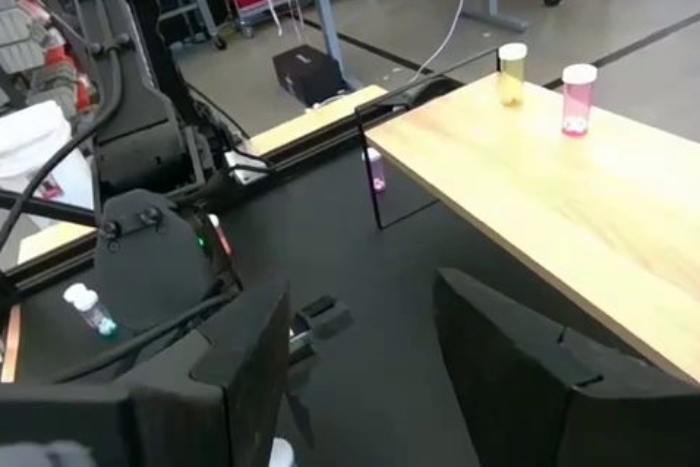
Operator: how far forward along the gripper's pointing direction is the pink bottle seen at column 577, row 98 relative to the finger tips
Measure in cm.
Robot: 33.7 centimetres
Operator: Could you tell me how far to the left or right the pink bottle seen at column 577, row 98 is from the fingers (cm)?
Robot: 22.6 centimetres right
